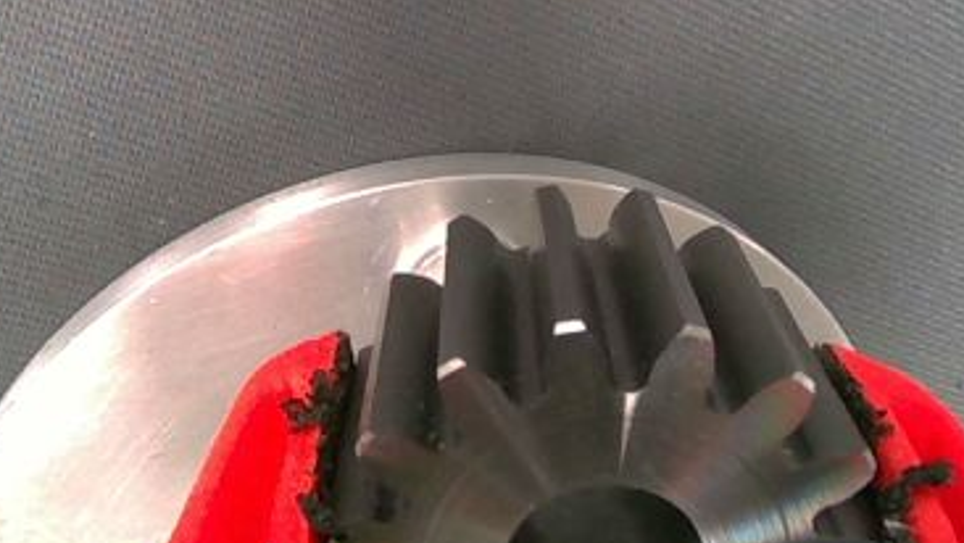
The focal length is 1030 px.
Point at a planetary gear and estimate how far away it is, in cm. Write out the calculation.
Pixel: (604, 504)
Opposite edges: (343, 469), (873, 469)
Apparent size = 873 - 343 = 530 px
True size ≈ 3.9 cm
Distance from the camera = focal length · true size / apparent size = 1030 · 3.9 / 530 = 7.6 cm
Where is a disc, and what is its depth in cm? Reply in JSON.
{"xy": [138, 409], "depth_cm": 11.7}
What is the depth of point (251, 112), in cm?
11.6
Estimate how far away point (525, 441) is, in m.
0.074
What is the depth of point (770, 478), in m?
0.074
